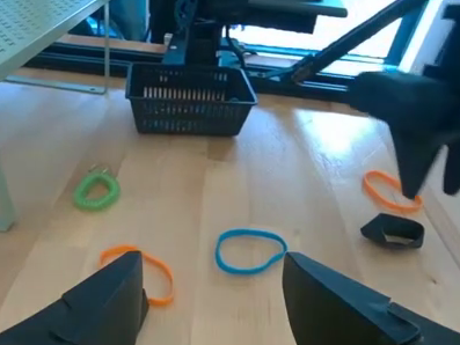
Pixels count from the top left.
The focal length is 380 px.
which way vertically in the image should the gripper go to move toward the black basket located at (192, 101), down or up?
up

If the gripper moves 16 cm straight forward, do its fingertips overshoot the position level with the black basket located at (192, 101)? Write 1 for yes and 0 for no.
0

